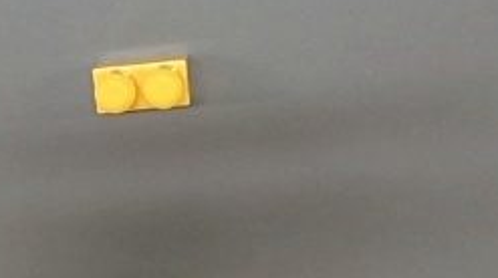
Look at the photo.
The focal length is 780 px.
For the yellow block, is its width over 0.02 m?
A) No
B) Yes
B
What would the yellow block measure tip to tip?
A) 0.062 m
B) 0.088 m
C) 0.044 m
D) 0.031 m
A
